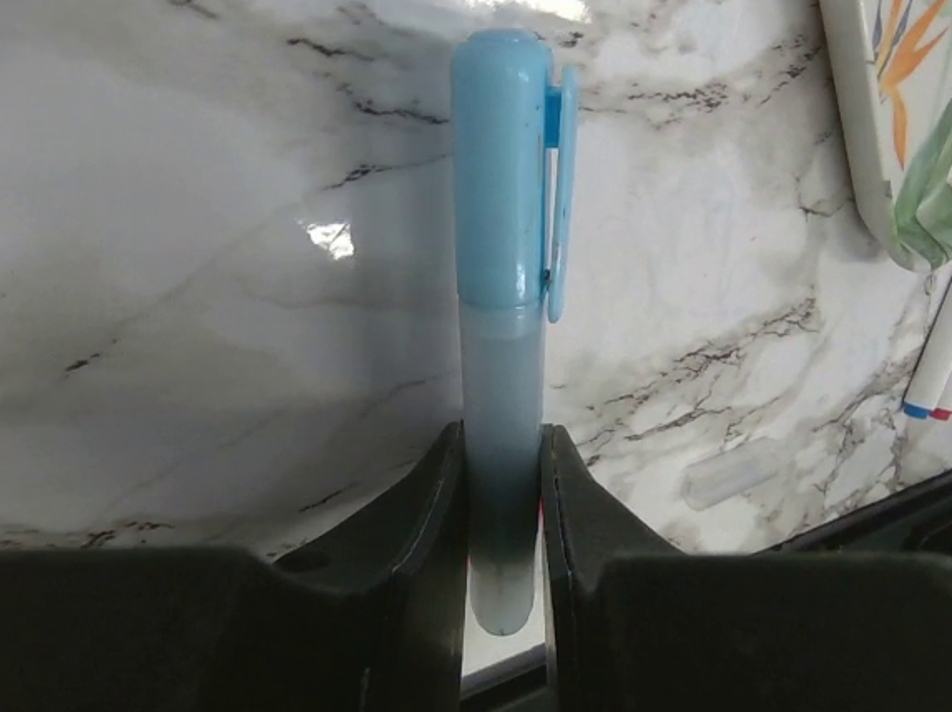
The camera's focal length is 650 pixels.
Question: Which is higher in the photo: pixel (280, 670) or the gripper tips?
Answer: the gripper tips

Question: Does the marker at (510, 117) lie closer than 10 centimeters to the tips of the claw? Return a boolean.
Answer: true

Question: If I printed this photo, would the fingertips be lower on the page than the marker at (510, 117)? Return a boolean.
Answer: true

